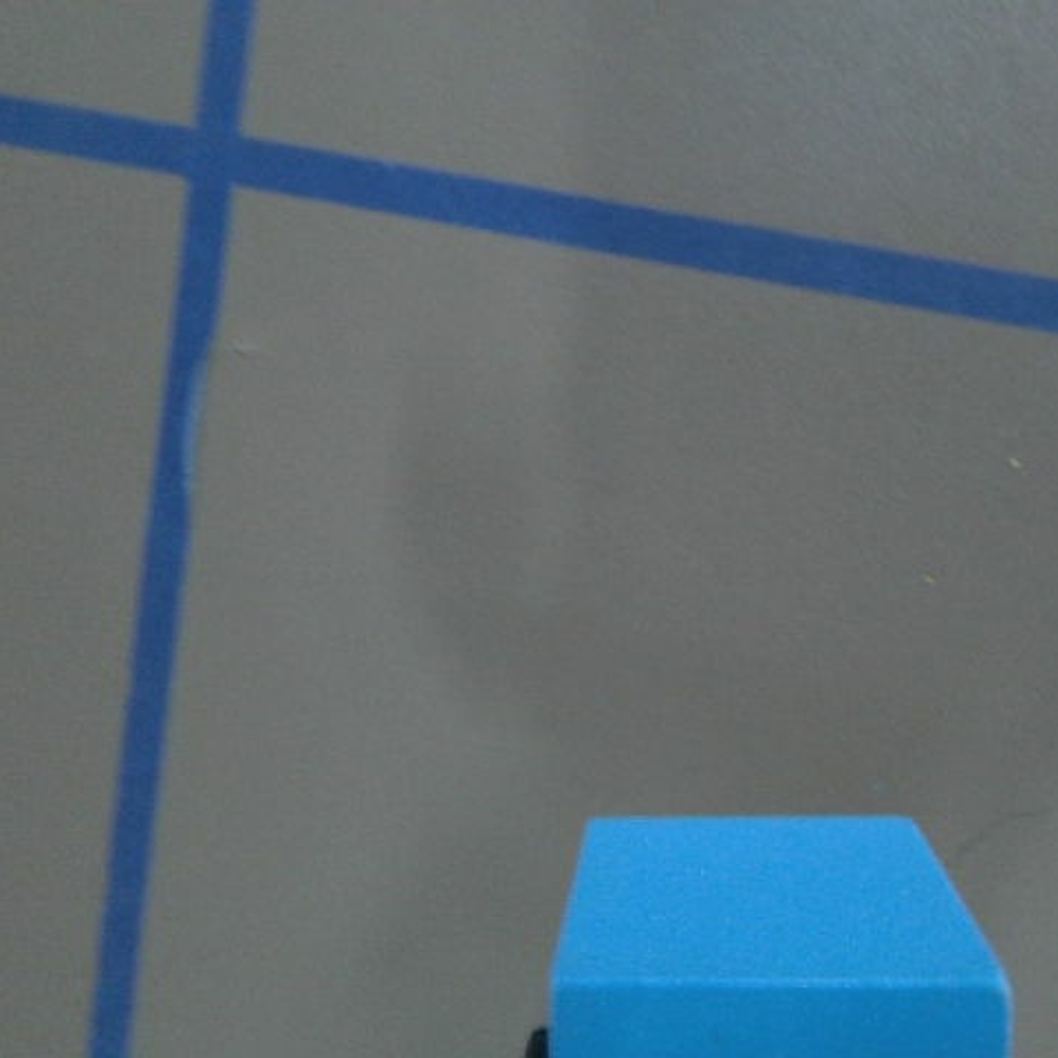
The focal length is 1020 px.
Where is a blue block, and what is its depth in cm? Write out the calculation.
Pixel: (726, 942)
Endpoints: (560, 937), (981, 937)
Span in the image = 981 - 560 = 421 px
Physical span ~ 4.9 cm
Distance = focal length * physical span / span in the image = 1020 * 4.9 / 421 = 11.9 cm
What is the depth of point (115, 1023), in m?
0.243
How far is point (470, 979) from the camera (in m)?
0.236
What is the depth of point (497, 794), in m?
0.232
